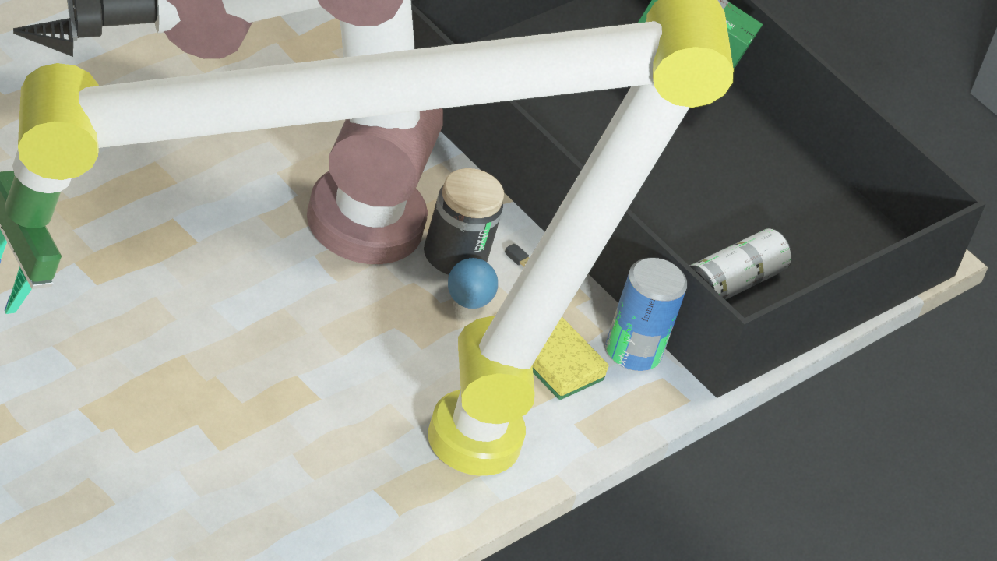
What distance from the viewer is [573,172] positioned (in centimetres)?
411.1

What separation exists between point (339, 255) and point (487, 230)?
0.170m

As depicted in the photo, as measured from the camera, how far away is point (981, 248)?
531.5 cm

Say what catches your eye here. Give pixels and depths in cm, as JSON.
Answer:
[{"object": "jar", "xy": [463, 219], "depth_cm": 404.1}]

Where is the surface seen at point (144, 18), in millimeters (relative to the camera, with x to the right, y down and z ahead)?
(-398, -294, 4070)

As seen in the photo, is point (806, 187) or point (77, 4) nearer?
point (77, 4)

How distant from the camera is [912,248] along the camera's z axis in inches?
163.33

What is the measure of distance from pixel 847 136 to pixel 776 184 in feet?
0.336

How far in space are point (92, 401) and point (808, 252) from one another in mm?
909

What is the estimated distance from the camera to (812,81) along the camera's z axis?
14.268ft

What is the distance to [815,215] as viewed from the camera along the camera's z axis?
4.308 metres

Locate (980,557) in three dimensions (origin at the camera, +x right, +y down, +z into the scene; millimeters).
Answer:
(647, 372, 4868)

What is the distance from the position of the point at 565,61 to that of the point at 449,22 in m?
0.832

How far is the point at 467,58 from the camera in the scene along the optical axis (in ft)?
11.562

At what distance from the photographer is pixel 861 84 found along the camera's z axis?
552.4 cm

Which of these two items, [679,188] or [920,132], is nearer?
[679,188]

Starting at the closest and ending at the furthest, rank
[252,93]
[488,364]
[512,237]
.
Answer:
[252,93]
[488,364]
[512,237]

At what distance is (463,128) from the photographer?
13.912 feet
